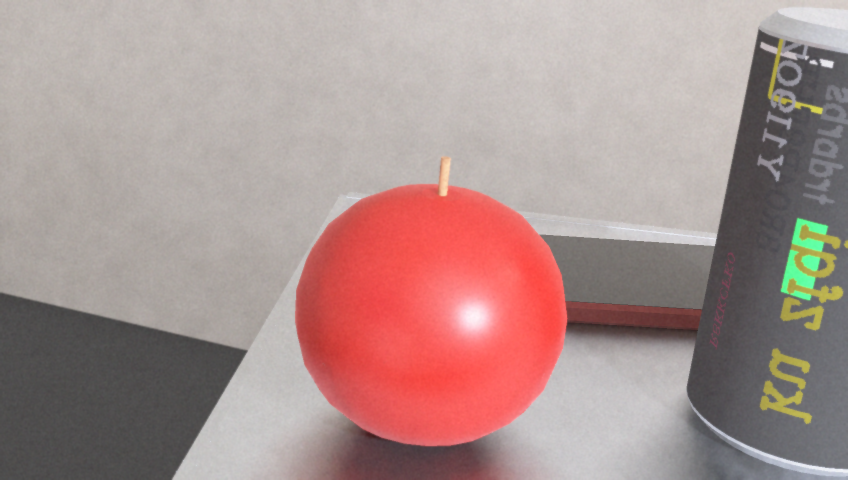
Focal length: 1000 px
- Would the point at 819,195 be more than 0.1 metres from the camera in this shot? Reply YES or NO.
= YES.
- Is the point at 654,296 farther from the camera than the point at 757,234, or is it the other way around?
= point at 654,296
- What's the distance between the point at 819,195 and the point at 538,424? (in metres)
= 0.102
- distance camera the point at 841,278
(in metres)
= 0.260
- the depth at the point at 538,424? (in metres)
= 0.296
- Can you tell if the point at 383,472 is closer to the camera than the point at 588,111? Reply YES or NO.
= YES.
